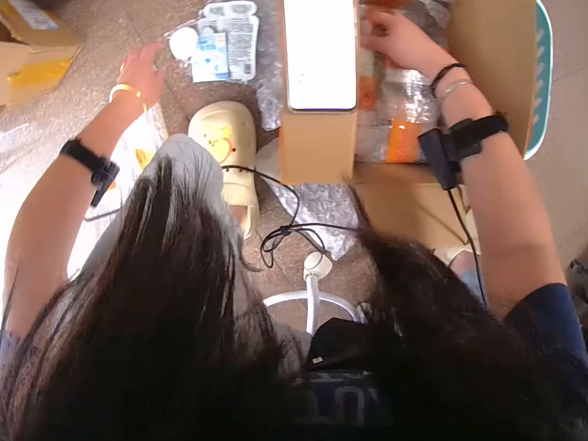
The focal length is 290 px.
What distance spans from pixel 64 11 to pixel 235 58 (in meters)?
0.385

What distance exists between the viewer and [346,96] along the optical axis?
0.284 m

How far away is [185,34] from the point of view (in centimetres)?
37.8

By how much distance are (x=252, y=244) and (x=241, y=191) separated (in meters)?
0.194

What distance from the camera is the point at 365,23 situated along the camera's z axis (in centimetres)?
30.6

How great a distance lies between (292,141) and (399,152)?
17.6 cm

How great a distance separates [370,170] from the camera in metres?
0.380

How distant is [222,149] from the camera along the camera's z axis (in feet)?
1.350

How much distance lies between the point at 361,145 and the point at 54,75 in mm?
586

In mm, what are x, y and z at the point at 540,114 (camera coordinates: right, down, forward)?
(461, -184, 361)

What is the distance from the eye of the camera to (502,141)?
0.215m

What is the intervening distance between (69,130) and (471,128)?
0.669 m

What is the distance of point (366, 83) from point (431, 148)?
0.419 ft

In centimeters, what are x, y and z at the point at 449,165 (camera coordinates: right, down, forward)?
(17.1, -5.7, 28.0)

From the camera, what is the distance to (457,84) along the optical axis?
0.237 meters

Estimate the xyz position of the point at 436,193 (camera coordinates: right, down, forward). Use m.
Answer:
(0.190, -0.034, 0.353)

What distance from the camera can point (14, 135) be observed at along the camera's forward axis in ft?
1.335

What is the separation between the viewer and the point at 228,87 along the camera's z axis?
1.455ft
